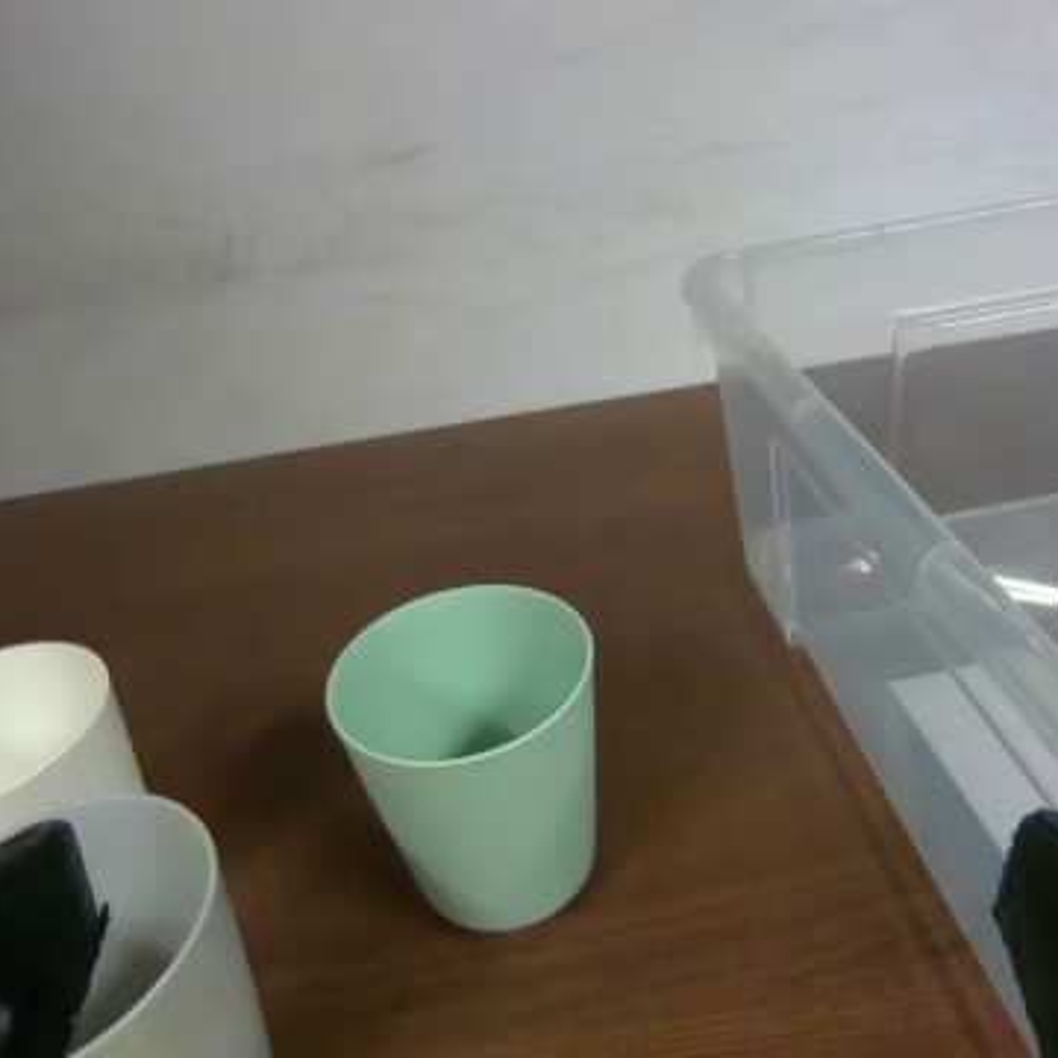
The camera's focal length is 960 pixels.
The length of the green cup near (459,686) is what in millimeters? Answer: 101
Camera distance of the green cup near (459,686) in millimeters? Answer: 316
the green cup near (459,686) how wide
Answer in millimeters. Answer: 65
